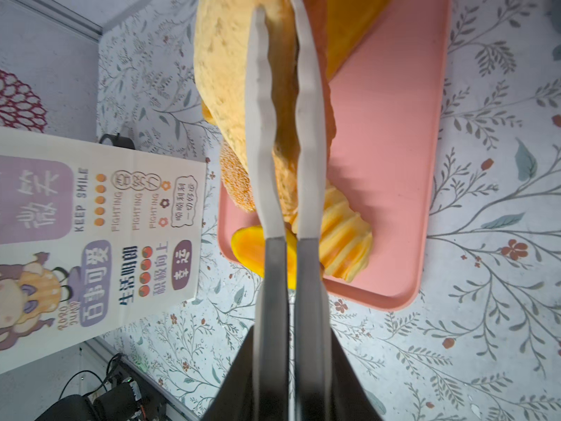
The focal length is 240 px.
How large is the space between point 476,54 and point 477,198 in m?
0.12

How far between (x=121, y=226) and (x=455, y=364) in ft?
1.24

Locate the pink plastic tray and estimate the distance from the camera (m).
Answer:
(394,146), 0.227 m

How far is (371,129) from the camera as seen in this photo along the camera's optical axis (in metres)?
0.24

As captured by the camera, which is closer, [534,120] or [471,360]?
[534,120]

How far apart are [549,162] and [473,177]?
0.05 meters

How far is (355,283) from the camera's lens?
0.25 metres

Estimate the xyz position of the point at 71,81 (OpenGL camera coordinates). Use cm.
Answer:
(-53.8, 31.3, -62.4)

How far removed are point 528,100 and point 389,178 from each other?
0.380ft

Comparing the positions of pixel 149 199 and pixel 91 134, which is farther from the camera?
pixel 91 134

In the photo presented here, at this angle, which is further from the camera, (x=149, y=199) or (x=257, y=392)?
(x=149, y=199)

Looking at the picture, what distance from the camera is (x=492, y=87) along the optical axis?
0.19 m

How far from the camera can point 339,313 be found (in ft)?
0.87

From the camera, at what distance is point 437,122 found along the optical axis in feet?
0.66

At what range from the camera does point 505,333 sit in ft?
0.61

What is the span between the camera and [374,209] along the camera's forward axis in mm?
239

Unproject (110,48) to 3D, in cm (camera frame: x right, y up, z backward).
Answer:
(-40.4, 36.3, -57.2)

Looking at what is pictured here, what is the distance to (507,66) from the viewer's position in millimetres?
181
